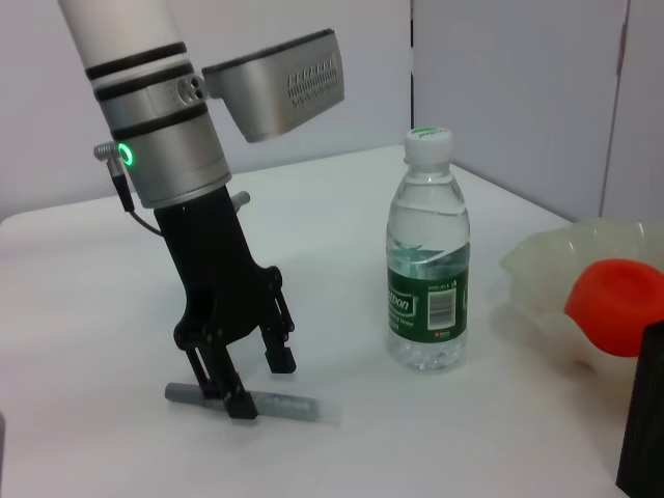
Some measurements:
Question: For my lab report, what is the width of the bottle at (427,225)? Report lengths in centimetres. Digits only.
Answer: 5.7

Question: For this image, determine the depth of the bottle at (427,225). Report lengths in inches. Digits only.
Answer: 16.8

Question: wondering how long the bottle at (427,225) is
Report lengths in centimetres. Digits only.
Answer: 17.9

